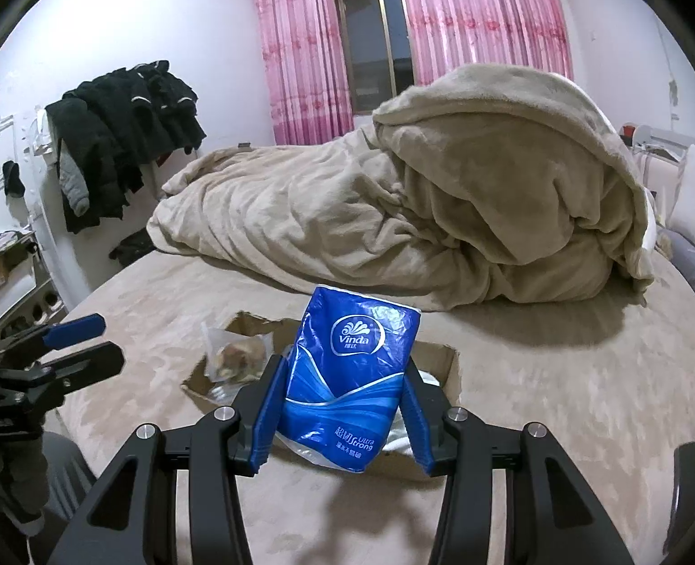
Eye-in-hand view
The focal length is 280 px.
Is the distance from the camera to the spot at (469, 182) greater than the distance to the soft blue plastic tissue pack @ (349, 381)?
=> Yep.
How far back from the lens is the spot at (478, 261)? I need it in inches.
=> 15.0 inches, roughly.
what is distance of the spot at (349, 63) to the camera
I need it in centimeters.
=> About 222.9 centimeters from the camera.
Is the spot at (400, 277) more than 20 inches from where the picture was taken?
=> Nope.
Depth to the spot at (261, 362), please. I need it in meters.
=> Roughly 0.263 meters from the viewpoint.
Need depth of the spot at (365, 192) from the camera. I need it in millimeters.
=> Looks like 403 millimeters.
